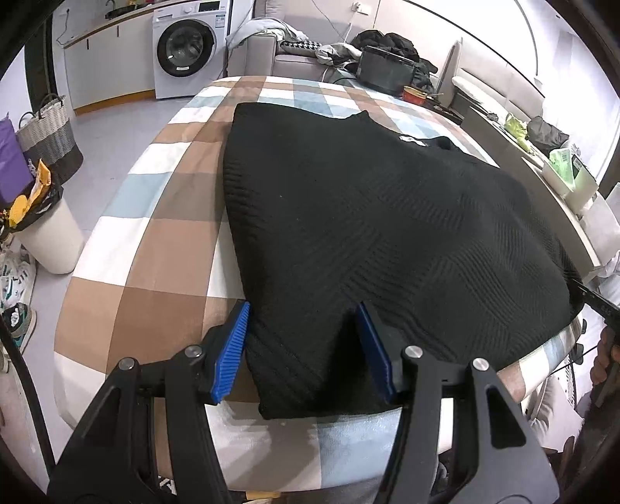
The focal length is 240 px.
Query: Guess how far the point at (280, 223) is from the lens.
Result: around 14.5 cm
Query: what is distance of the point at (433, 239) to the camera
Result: around 16.1 cm
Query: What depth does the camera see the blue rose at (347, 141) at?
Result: I can't tell, because I don't see any blue rose.
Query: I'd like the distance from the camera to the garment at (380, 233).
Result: around 15.8 cm
